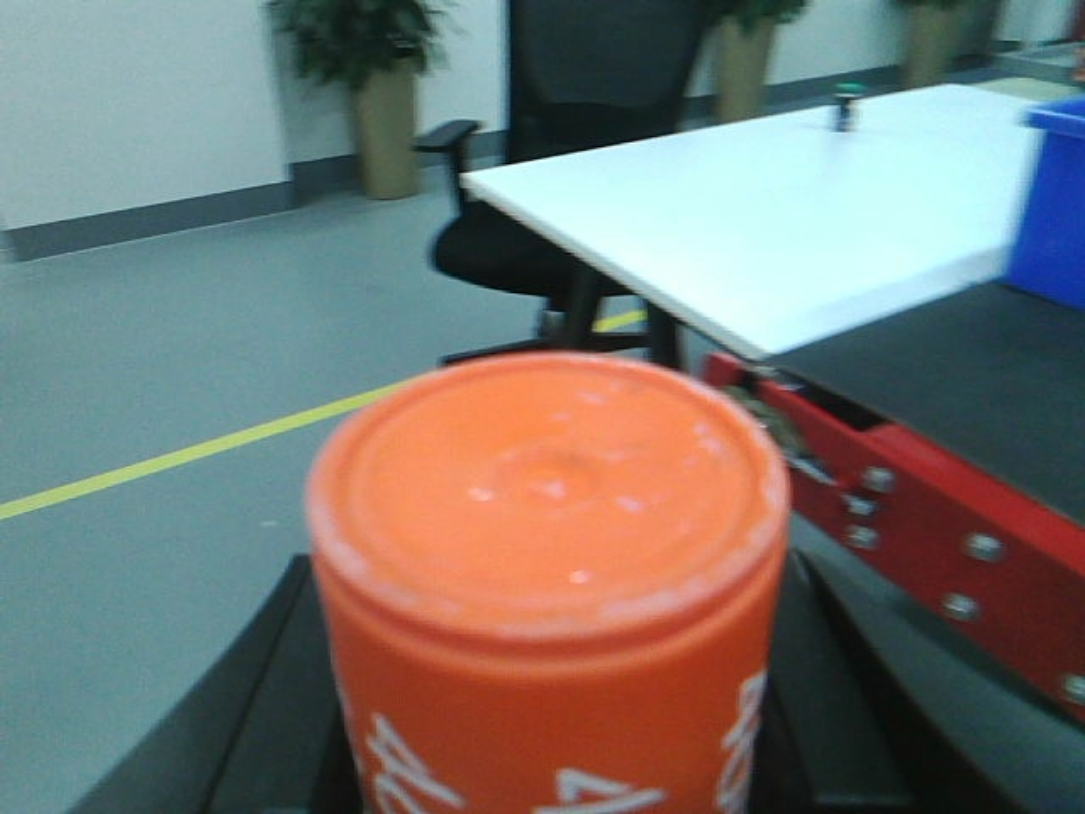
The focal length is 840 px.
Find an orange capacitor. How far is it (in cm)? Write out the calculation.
Position in the image: (551, 545)
Endpoints: (317, 582), (778, 582)
Apparent size = 778 - 317 = 461 px
Physical size: about 4.3 cm
Distance = focal length * physical size / apparent size = 840 * 4.3 / 461 = 7.8 cm
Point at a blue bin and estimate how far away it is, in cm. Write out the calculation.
Position in the image: (1055, 194)
Endpoints: (1045, 104), (1045, 297)
Apparent size = 297 - 104 = 193 px
Physical size: about 18.1 cm
Distance = focal length * physical size / apparent size = 840 * 18.1 / 193 = 78.8 cm
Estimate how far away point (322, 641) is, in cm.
11.1
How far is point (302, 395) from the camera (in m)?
2.519
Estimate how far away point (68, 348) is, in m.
2.784
